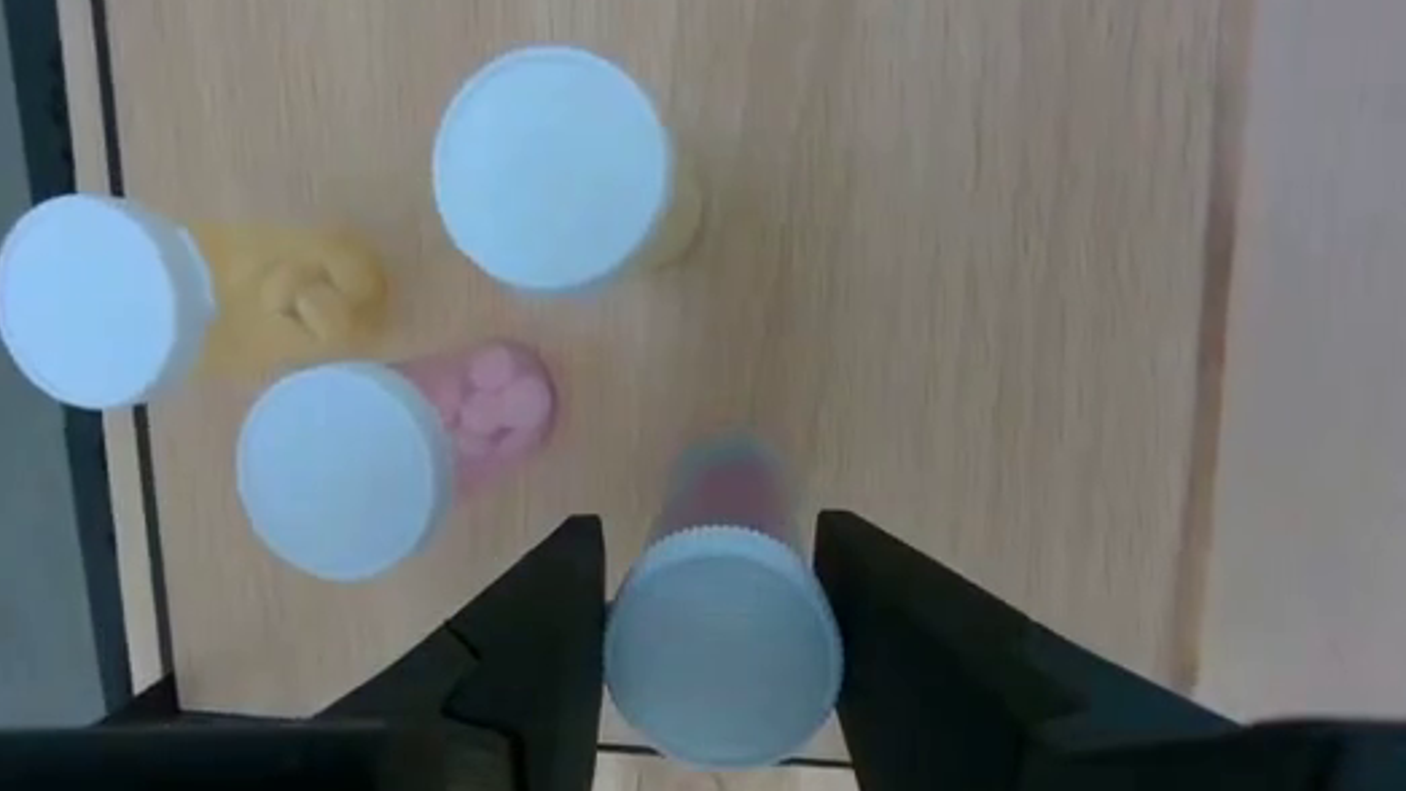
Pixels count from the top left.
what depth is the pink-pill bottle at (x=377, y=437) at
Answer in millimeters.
101mm or so.

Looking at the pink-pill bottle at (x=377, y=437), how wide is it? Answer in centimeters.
2.3cm or so.

